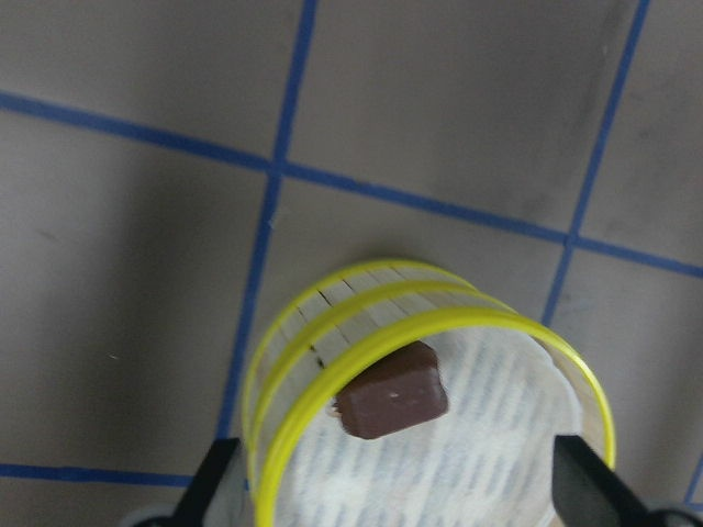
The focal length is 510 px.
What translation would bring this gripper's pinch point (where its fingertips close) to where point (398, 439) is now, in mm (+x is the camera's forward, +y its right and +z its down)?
(166, 15, 55)

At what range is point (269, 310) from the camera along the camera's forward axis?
36.7 cm

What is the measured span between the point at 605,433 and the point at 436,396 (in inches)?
5.03

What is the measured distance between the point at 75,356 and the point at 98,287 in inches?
2.01

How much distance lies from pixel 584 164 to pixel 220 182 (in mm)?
282

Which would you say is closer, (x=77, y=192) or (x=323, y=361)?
(x=323, y=361)

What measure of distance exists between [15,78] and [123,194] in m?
0.086

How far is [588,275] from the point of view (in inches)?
16.95

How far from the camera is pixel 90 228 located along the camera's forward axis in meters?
0.324

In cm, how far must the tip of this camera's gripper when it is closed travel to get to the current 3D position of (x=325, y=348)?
12.5

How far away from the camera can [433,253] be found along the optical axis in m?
0.390

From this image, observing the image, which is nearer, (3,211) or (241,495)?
(241,495)

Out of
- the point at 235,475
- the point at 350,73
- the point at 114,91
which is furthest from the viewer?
the point at 350,73

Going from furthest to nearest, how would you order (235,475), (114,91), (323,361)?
(114,91), (323,361), (235,475)

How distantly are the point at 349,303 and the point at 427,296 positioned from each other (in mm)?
48

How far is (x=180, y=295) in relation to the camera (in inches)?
13.72

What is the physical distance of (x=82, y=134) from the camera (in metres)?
0.310

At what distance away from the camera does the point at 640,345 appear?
1.522 feet

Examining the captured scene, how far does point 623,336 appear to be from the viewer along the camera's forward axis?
45.6 centimetres

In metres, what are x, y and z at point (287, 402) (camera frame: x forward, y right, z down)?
(0.273, -0.037, 0.075)

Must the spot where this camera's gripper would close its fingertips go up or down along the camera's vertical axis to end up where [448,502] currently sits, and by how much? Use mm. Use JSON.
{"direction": "down", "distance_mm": 106}

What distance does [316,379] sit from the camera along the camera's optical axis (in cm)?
26.0

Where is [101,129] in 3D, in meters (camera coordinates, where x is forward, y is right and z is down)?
(0.312, -0.157, -0.082)

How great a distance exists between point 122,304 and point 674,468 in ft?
1.781

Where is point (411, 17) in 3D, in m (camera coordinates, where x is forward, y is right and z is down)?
(0.343, 0.037, -0.166)

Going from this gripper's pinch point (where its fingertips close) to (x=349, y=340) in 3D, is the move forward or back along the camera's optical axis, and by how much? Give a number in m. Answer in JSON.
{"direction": "forward", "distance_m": 0.116}

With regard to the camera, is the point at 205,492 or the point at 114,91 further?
the point at 114,91
